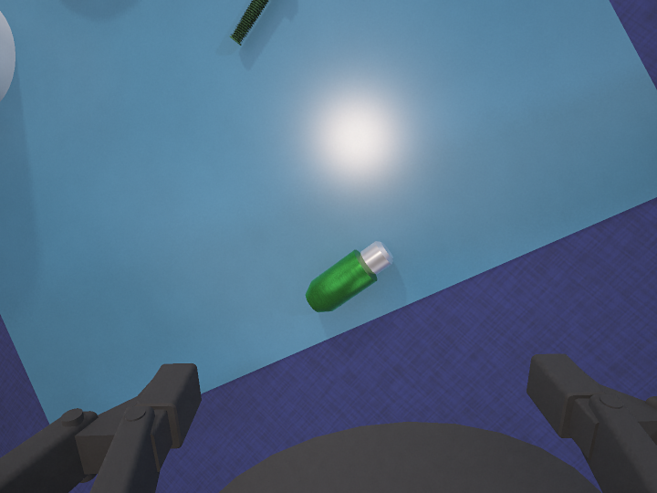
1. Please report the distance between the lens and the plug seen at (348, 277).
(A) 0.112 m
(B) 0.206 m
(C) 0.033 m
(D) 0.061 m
B
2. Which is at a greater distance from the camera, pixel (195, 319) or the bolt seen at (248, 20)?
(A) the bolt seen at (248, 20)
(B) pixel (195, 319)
B
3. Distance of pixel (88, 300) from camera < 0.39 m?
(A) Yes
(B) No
A
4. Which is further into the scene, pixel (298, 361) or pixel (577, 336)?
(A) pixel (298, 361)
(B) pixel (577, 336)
A
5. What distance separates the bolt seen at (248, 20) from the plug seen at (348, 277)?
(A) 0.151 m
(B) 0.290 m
A
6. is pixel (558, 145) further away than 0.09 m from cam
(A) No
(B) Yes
B
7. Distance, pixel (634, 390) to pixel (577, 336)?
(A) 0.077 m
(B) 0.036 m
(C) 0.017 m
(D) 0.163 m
B
